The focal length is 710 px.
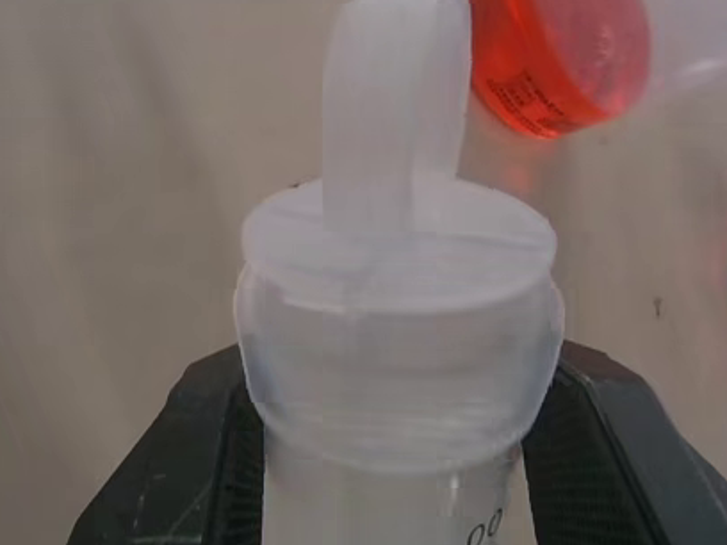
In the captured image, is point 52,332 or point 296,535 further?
point 52,332

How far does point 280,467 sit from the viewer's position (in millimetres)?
83

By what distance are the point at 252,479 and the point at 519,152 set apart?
0.153 m

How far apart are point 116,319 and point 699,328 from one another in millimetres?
213

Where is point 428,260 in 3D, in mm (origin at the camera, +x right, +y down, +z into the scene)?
(7, -1, 74)

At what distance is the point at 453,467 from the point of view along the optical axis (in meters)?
0.078

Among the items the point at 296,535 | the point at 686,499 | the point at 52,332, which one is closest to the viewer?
the point at 686,499

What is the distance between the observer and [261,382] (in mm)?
78

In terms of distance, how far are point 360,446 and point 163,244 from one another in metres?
0.071

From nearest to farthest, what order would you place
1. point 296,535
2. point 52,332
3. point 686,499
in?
point 686,499
point 296,535
point 52,332

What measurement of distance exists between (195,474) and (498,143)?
0.159 m

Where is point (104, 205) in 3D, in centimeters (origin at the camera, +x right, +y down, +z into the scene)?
(-4.6, -1.2, 12.6)

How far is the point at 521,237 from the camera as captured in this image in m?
0.078

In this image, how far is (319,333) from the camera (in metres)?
0.072

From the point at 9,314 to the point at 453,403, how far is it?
0.077 meters

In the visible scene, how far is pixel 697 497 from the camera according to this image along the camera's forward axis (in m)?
0.064

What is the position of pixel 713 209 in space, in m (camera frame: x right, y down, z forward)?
(0.131, -0.023, 0.278)

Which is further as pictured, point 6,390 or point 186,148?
point 186,148

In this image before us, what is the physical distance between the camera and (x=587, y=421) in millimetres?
74

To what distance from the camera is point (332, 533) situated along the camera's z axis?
0.084 m

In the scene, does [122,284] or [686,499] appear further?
[122,284]

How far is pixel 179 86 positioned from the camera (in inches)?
5.49

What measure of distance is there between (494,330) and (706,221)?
0.232 m
